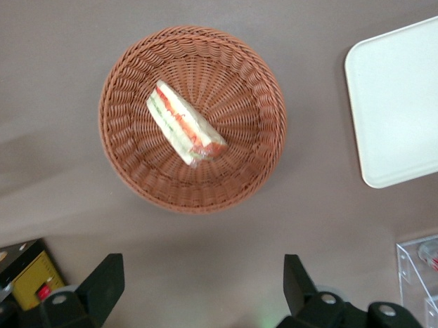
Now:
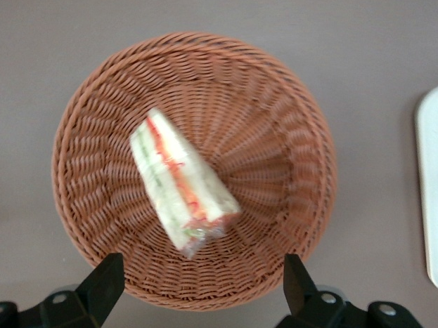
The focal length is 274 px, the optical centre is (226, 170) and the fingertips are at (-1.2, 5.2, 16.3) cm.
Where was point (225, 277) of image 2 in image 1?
[221, 191]
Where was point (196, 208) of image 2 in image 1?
[196, 139]
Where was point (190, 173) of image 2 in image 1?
[189, 119]
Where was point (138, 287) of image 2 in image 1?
[165, 202]
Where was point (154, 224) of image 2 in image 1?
[169, 161]
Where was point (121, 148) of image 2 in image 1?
[141, 110]
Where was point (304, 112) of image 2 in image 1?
[260, 72]
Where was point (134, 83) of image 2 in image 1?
[144, 64]
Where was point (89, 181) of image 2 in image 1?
[123, 135]
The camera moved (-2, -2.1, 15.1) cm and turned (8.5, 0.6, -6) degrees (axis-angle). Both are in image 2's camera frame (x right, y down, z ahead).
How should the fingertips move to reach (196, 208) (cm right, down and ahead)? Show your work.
Same point in image 1: (196, 139)
Lens distortion: small
With the camera's turn undone = (196, 139) rotated by (-8.5, -0.6, 6) degrees = (195, 177)
Shift in y = 177 - 208 = -31 px
Pixels from centre = 177 - 170 = 7 px
Depth = (focal length * move down - pixels from centre * move ahead) / shift = (274 * (-2.1) - 7 * 15.1) / (-31) = (-575.4 - 105.7) / (-31) = -681.1 / (-31) = 22.0 cm
Right of the camera = (x - centre x) * depth / focal length = (196 - 226) * 22.0 / 274 = -2.4 cm
Down from the camera = (y - centre y) * depth / focal length = (208 - 170) * 22.0 / 274 = 3.1 cm
Offset = (right, down, depth) - fingertips = (-2.4, 3.1, 22.0) - (-1.2, 5.2, 16.3) = (-1.2, -2.1, 5.7) cm
If I closed now, would that point be between the fingertips? no
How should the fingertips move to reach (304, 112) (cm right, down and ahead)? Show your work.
Same point in image 1: (260, 72)
Lens distortion: small
With the camera's turn undone = (260, 72) rotated by (-8.5, -0.6, 6) degrees = (263, 120)
Shift in x = 263 - 304 = -41 px
Pixels from centre = 263 - 226 = 37 px
Depth = (focal length * move right - pixels from centre * move ahead) / shift = (274 * (-2) - 37 * 15.1) / (-41) = (-548 - 558.7) / (-41) = -1106.7 / (-41) = 27.0 cm
Right of the camera: about 7.8 cm
Down from the camera: about -5.9 cm
Offset = (right, down, depth) - fingertips = (7.8, -5.9, 27.0) - (-1.2, 5.2, 16.3) = (9.0, -11.1, 10.7) cm
If I closed now, would that point be between the fingertips? no
